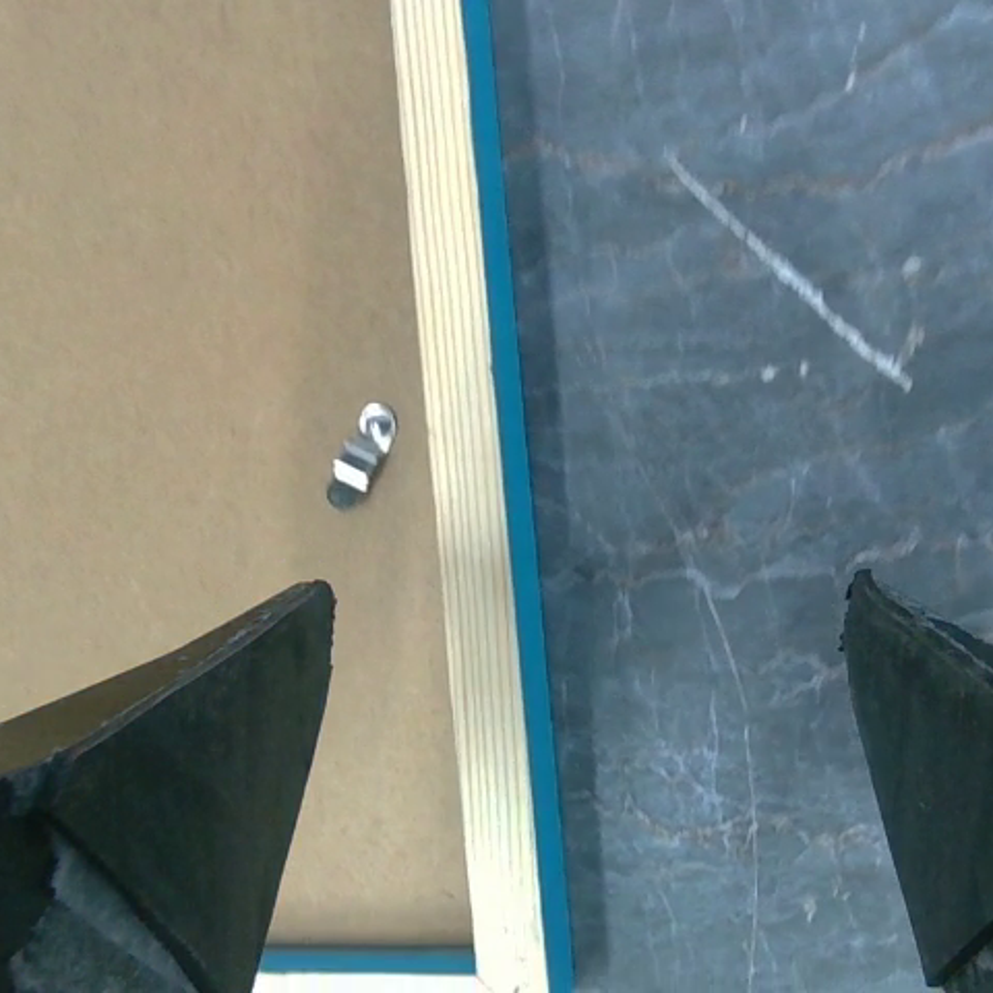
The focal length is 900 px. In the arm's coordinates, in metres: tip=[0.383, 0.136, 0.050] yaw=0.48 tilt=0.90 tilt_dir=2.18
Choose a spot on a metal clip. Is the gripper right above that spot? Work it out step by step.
Metal clip: at (358, 464)
Going straight down, the gripper lands at: (619, 579)
Offset right in the picture: about -0.058 m
Offset up in the picture: about 0.025 m
Picture right, in the arm's axes = (cos(yaw), sin(yaw)) = (cos(0.48), sin(0.48)) = (0.887, 0.462)
Picture up, in the arm's axes = (-sin(yaw), cos(yaw)) = (-0.462, 0.887)
Move = offset right * picture right + offset up * picture up = -0.058 * (0.887, 0.462) + 0.025 * (-0.462, 0.887) = (-0.063, -0.005) m
Target = tip + move = (0.383, 0.136) + (-0.063, -0.005) = (0.320, 0.131) m
Length of the move = sqrt((-0.063)^2 + (-0.005)^2) = 0.063 m
Lined up (within 0.02 m)? 0.063 >= 0.02, so no
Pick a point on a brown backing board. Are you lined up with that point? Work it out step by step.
Brown backing board: at (67, 253)
Going straight down, the gripper lands at: (619, 579)
Offset right in the picture: about -0.131 m
Offset up in the picture: about 0.075 m
Picture right, in the arm's axes = (cos(yaw), sin(yaw)) = (cos(0.48), sin(0.48)) = (0.887, 0.462)
Picture up, in the arm's axes = (-sin(yaw), cos(yaw)) = (-0.462, 0.887)
Move = offset right * picture right + offset up * picture up = -0.131 * (0.887, 0.462) + 0.075 * (-0.462, 0.887) = (-0.151, 0.006) m
Target = tip + move = (0.383, 0.136) + (-0.151, 0.006) = (0.232, 0.142) m
Length of the move = sqrt((-0.151)^2 + 0.006^2) = 0.151 m
Lined up (within 0.02 m)? 0.151 >= 0.02, so no
